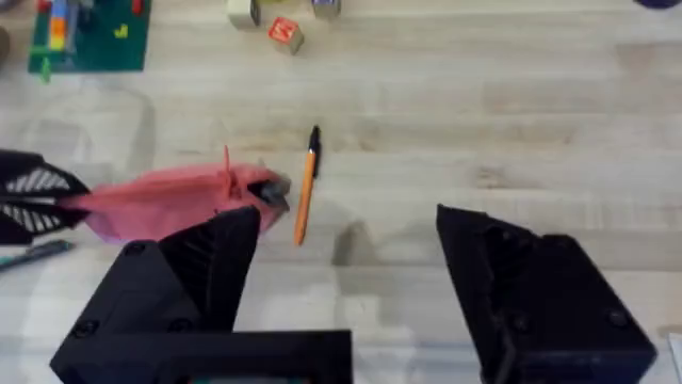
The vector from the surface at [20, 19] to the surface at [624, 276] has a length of 0.84m.
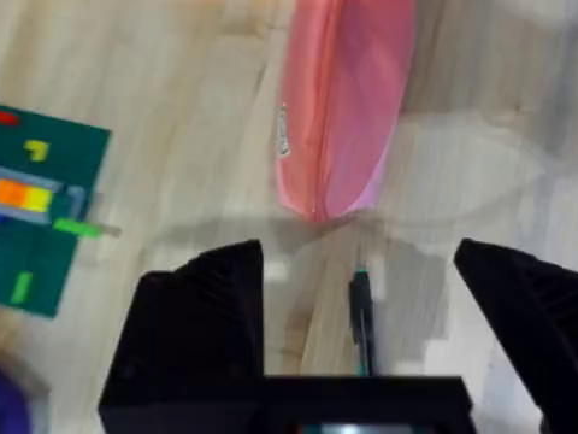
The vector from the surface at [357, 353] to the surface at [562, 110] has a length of 0.26m.
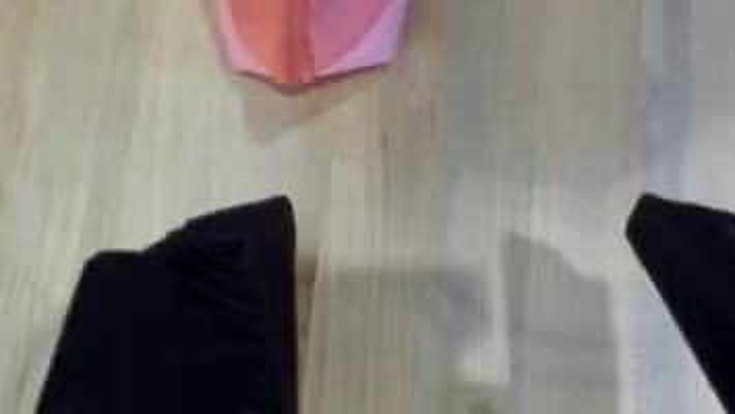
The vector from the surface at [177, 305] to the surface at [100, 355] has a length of 0.02m.
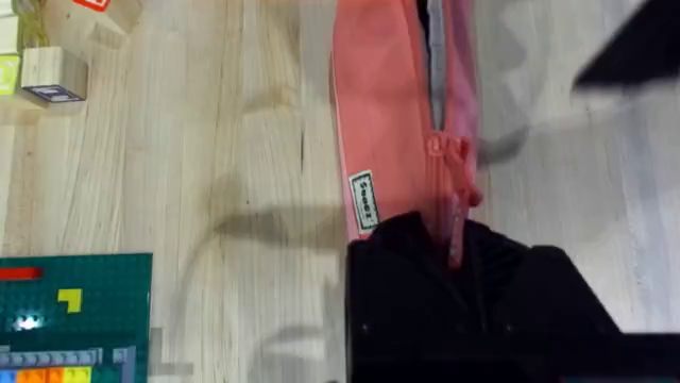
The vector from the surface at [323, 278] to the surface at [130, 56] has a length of 0.23m.
